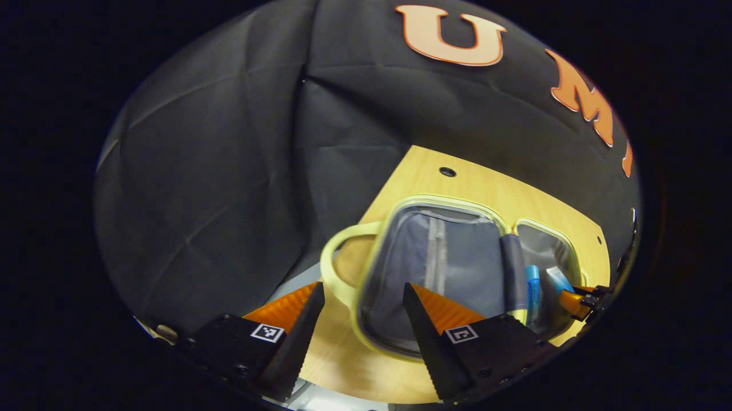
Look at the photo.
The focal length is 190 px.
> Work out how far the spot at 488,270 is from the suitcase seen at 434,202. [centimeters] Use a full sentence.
Measured point to point, the spot at 488,270 and the suitcase seen at 434,202 are 11.9 centimeters apart.
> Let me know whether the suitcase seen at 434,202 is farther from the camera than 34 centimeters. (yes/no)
No
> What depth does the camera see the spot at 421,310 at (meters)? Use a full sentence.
The spot at 421,310 has a depth from the camera of 0.093 meters.
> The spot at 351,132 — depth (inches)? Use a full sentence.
From the viewpoint of this photo, the spot at 351,132 is 18.5 inches away.
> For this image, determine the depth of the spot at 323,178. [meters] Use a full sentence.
In camera coordinates, the spot at 323,178 has a depth of 0.611 meters.
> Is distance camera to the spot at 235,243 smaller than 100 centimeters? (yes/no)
Yes
